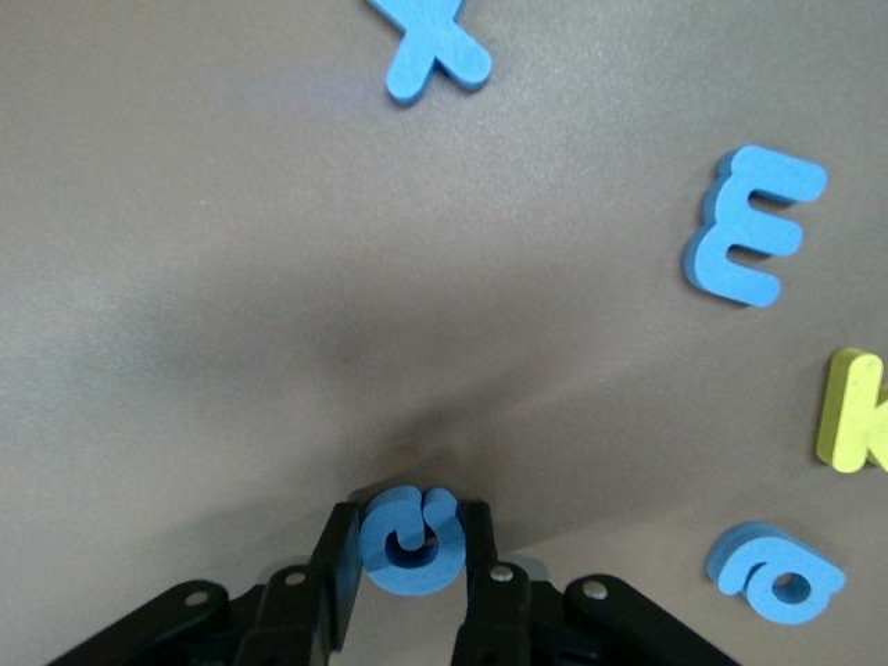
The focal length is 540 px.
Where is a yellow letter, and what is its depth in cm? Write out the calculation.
Location: (856, 412)
Opposite edges: (851, 348), (851, 472)
Span in the image = 472 - 348 = 124 px
Real span: about 3.4 cm
Distance from the camera = focal length * real span / span in the image = 540 * 3.4 / 124 = 14.8 cm
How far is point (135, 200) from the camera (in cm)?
13.8
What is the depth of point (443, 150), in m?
0.14
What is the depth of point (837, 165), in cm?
13.5
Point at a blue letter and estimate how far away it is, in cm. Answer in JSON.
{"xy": [405, 539], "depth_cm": 14.7}
